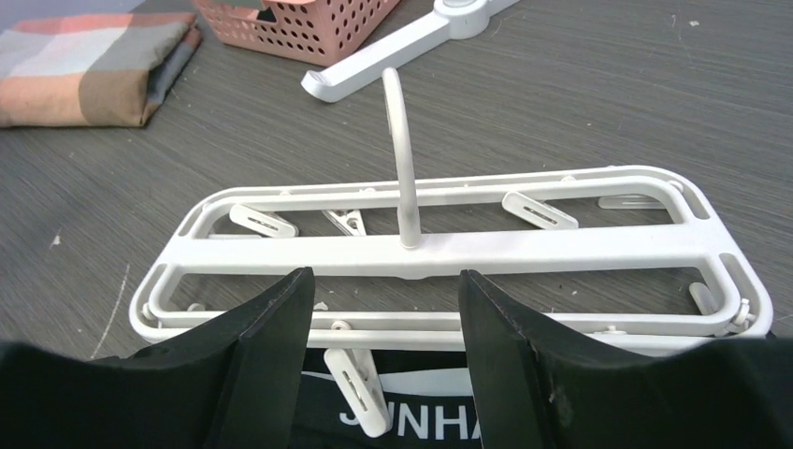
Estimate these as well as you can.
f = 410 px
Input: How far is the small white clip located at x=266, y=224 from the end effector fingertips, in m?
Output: 0.191 m
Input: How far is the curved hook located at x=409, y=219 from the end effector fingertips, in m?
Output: 0.072 m
